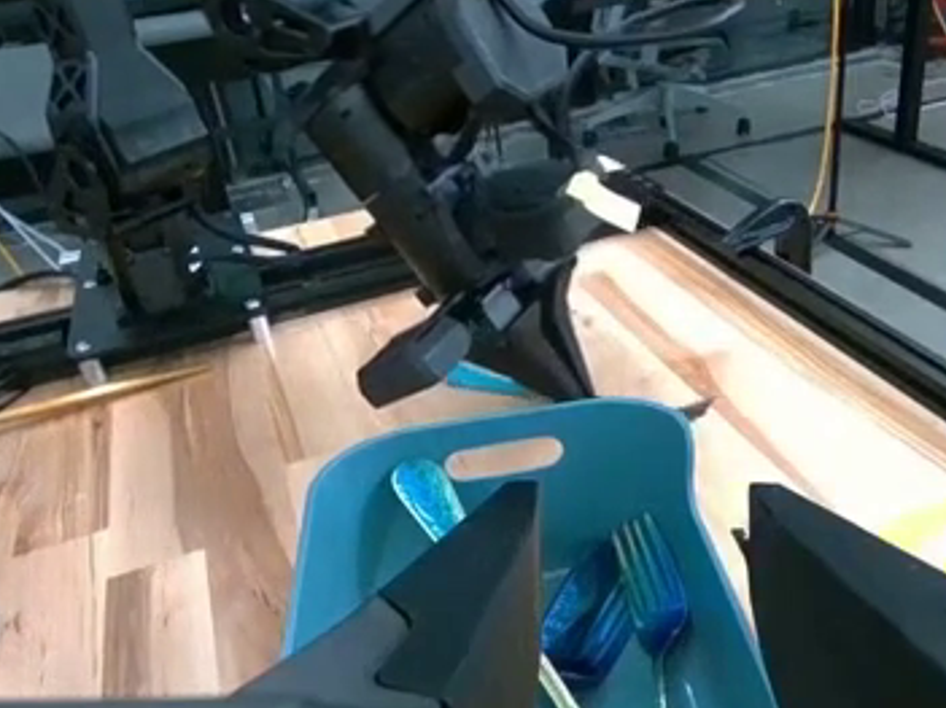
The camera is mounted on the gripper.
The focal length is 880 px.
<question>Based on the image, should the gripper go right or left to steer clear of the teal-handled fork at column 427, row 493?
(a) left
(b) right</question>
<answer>b</answer>
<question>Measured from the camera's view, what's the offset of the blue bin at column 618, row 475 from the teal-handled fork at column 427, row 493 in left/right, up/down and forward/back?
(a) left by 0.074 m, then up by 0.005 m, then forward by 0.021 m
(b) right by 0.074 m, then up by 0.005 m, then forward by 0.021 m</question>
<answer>b</answer>
